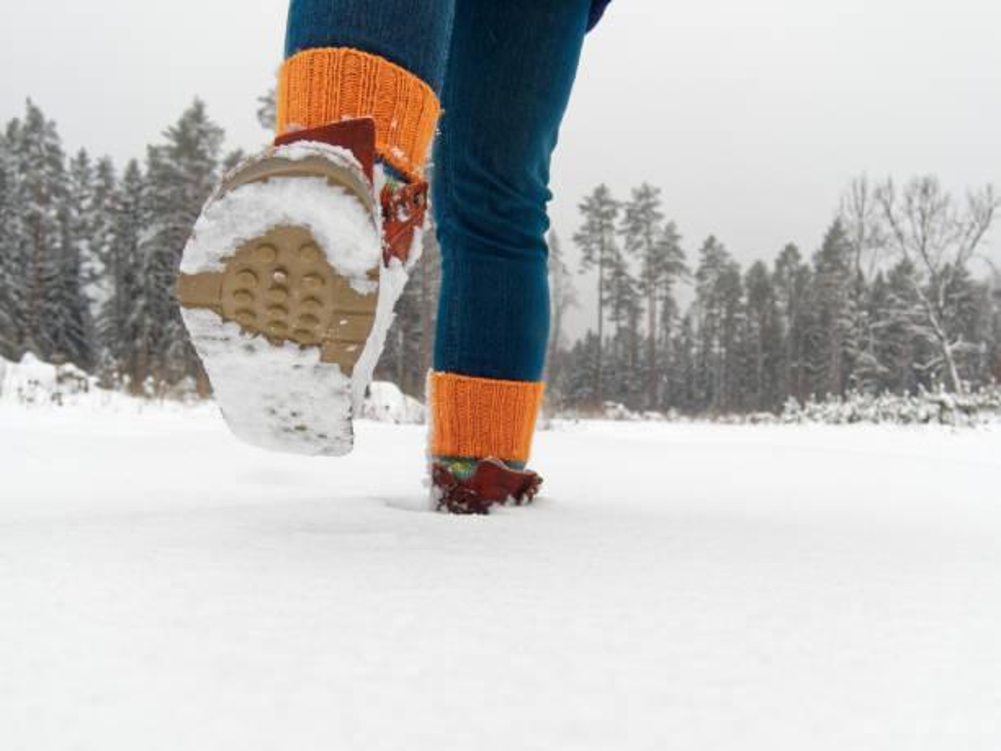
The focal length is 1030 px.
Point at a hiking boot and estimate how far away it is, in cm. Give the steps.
Pixel: (298, 285)
Endpoints: (265, 445), (334, 125)
Size in pixels = sqrt((334 - 265)^2 + (445 - 125)^2) = 327 px
Real size ≈ 22.5 cm
Distance from the camera = focal length * real size / size in pixels = 1030 * 22.5 / 327 = 70.9 cm
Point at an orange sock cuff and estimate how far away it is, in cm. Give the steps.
Pixel: (360, 98)
Endpoints: (282, 69), (434, 130)
Size in pixels = sqrt((434 - 282)^2 + (130 - 69)^2) = 164 px
Real size ≈ 12.1 cm
Distance from the camera = focal length * real size / size in pixels = 1030 * 12.1 / 164 = 76.0 cm
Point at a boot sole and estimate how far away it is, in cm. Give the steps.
Pixel: (282, 331)
Endpoints: (272, 161), (288, 449)
Size in pixels = sqrt((288 - 272)^2 + (449 - 161)^2) = 288 px
Real size ≈ 20.1 cm
Distance from the camera = focal length * real size / size in pixels = 1030 * 20.1 / 288 = 71.9 cm
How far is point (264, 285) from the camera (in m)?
0.697
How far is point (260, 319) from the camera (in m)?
0.707
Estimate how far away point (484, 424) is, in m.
1.073
